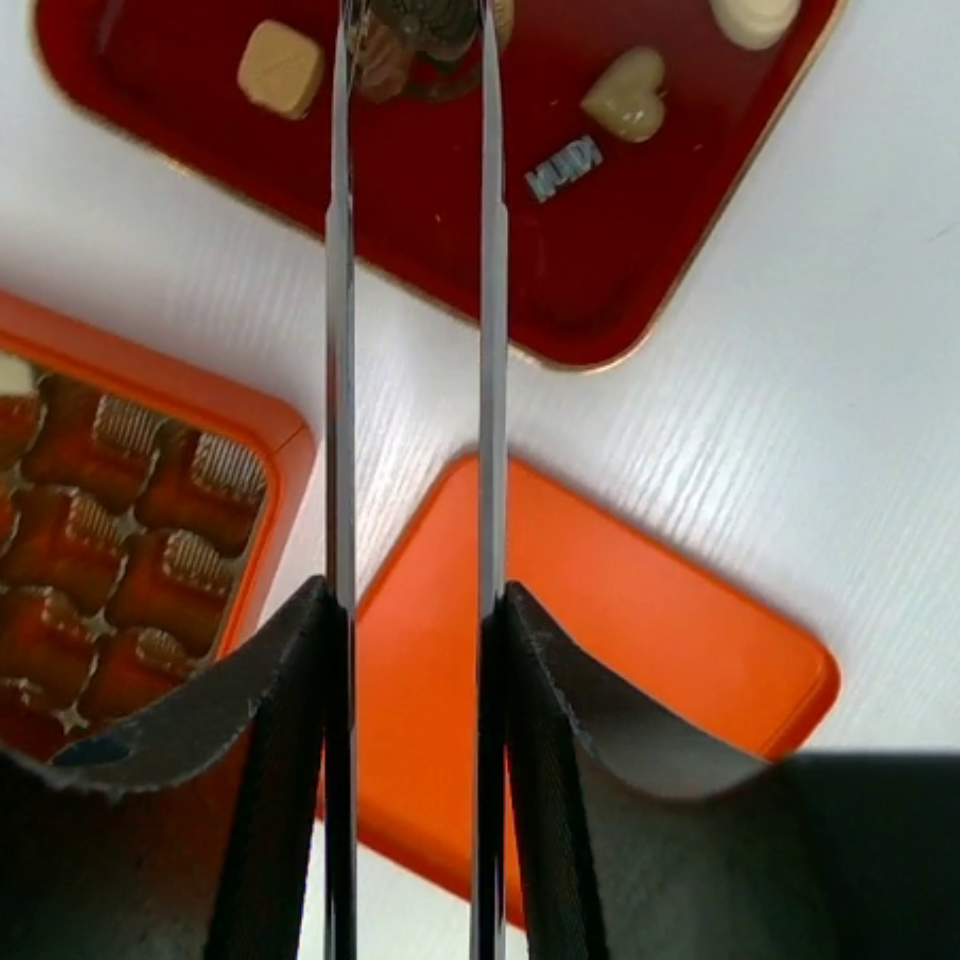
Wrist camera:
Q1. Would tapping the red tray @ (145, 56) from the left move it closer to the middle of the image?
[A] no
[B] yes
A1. B

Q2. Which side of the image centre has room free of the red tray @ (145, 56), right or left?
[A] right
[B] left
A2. A

